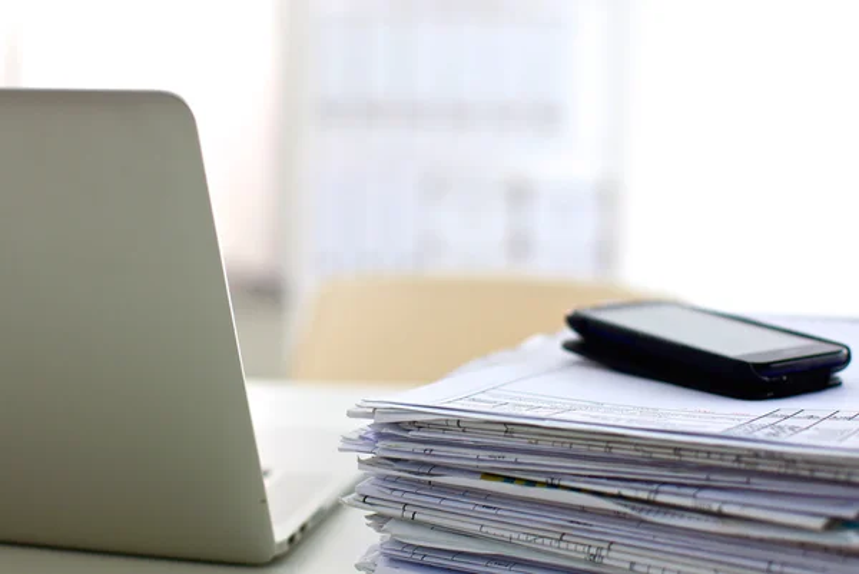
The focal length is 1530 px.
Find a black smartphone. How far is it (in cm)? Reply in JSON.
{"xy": [705, 349], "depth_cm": 57.3}
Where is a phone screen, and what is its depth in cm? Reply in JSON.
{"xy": [700, 329], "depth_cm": 62.2}
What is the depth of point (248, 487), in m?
0.553
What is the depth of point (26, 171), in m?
0.536
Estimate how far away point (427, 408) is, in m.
0.519
